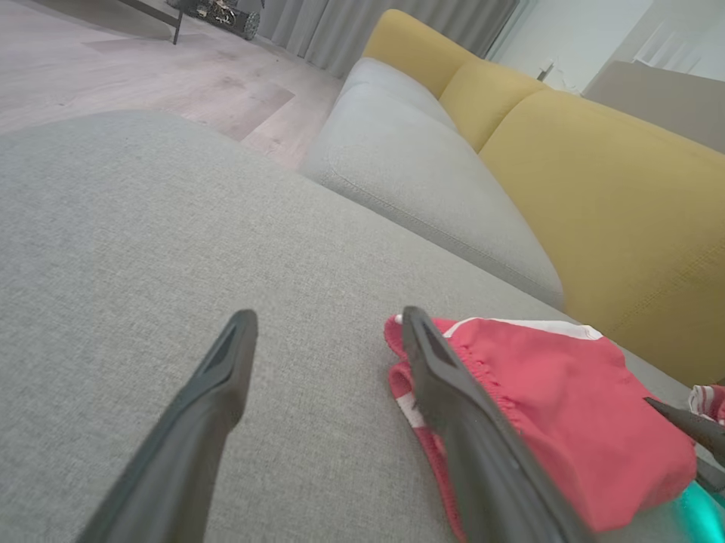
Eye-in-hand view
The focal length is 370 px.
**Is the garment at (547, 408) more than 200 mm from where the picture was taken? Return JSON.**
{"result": true}

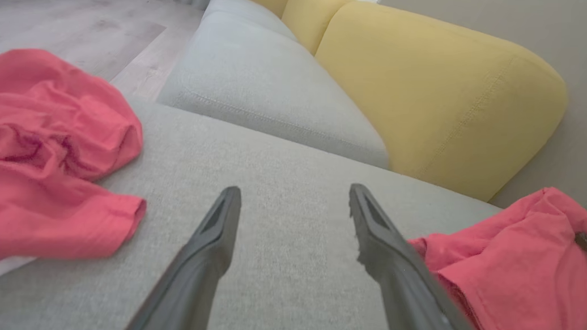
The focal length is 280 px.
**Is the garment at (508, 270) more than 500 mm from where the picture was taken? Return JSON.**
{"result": false}

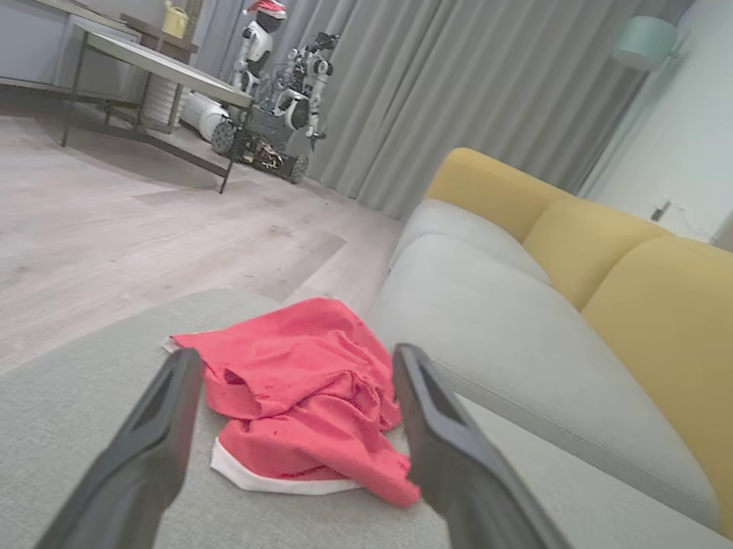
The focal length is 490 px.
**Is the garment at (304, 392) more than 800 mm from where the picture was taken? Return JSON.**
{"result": false}

